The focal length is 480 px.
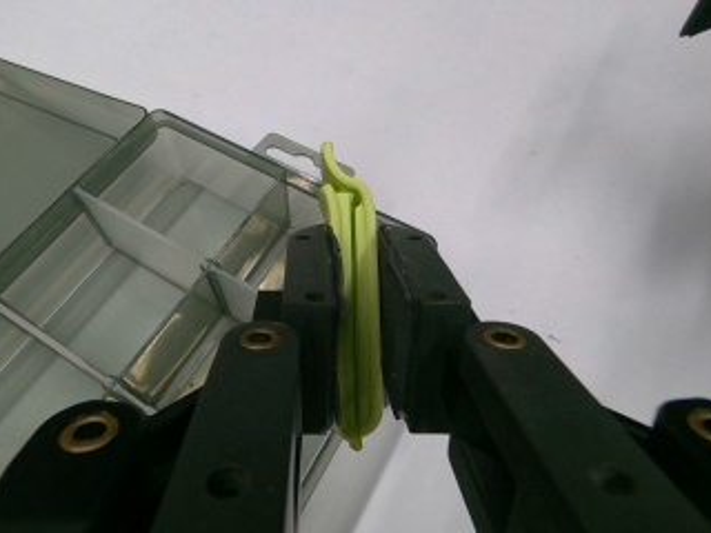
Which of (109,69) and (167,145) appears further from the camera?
(109,69)

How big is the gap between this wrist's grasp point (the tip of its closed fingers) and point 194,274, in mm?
88

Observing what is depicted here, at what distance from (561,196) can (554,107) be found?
0.060 m

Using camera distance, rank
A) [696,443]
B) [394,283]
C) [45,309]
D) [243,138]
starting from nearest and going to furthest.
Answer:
[696,443], [394,283], [45,309], [243,138]

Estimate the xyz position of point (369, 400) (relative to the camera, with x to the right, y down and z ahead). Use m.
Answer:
(0.003, 0.025, 0.089)

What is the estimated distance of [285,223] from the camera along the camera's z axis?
0.206 m

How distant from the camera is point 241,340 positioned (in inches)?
2.78

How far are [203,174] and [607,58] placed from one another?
24.2 cm

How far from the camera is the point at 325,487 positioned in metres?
0.168

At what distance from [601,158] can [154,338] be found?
227 mm

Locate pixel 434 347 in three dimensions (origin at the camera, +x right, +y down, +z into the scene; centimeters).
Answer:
(1.3, 1.3, 8.0)

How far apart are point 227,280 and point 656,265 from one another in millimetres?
187

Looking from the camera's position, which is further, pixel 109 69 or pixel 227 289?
pixel 109 69

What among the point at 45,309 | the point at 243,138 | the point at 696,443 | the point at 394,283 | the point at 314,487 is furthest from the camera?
the point at 243,138

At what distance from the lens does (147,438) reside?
60mm

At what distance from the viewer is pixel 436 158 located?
244 millimetres

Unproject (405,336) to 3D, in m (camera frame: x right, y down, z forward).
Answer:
(0.008, 0.012, 0.081)

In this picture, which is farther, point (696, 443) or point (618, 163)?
point (618, 163)

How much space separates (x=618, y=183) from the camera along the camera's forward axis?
244 millimetres

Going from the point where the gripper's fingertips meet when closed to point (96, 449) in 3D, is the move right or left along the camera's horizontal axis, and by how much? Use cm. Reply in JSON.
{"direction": "left", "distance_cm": 3.2}

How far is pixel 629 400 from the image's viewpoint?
7.54 inches

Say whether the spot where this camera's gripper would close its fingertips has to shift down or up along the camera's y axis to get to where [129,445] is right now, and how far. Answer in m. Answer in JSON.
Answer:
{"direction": "down", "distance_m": 0.019}

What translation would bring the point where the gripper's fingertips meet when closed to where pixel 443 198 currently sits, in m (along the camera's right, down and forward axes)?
(0.039, -0.034, 0.121)

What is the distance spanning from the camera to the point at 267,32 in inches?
11.18

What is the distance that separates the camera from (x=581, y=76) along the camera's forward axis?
281 millimetres

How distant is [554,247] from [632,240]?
3.7cm

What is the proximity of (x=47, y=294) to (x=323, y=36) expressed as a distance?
0.206 meters
